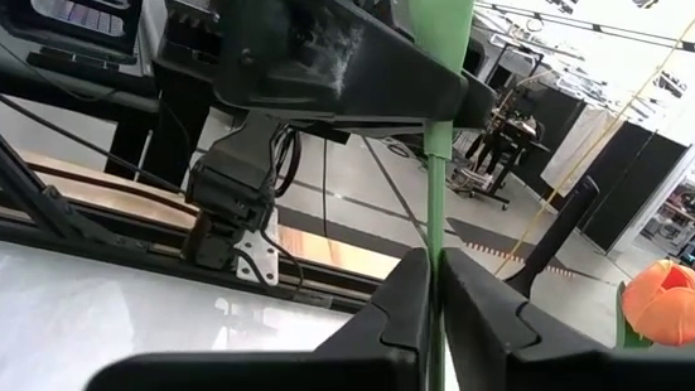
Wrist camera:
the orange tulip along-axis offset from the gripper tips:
59 mm
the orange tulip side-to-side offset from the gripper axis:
right by 111 mm
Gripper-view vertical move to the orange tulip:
down
